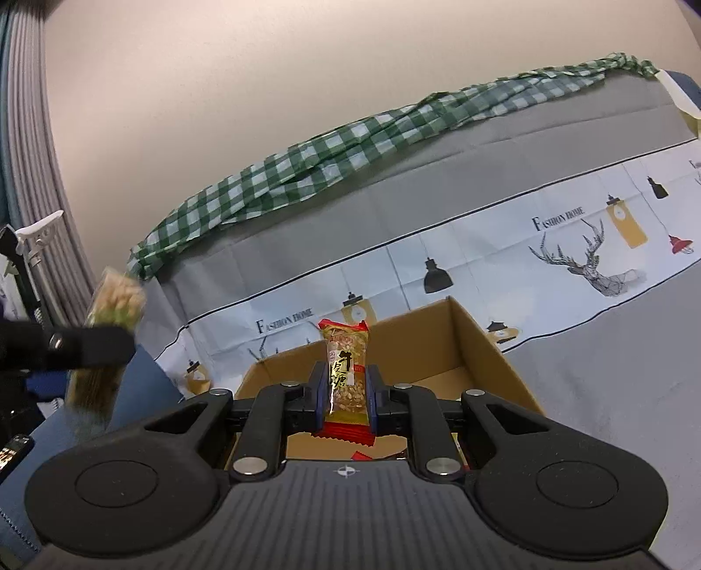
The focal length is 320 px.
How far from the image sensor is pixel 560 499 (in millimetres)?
40

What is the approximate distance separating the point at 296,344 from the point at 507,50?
0.961m

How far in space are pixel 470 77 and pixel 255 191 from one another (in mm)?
631

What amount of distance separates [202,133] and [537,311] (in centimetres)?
93.2

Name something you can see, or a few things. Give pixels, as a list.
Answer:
- slim peanut candy bar (347,373)

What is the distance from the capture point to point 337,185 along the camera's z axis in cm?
64.9

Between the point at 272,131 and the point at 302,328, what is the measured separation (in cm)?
52.2

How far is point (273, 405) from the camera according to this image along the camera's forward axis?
8.4 cm

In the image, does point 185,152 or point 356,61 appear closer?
point 356,61

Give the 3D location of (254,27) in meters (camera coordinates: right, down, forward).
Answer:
(-0.271, -0.778, 0.696)

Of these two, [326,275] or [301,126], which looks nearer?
[326,275]

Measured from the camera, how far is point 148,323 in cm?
69.5

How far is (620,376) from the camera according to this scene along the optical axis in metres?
0.284

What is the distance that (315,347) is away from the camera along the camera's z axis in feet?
1.399

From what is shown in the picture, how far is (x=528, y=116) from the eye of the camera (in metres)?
0.572

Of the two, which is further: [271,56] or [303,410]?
[271,56]

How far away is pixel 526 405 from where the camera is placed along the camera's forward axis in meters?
0.193

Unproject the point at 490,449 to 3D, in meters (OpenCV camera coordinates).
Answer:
(0.032, 0.035, 0.062)
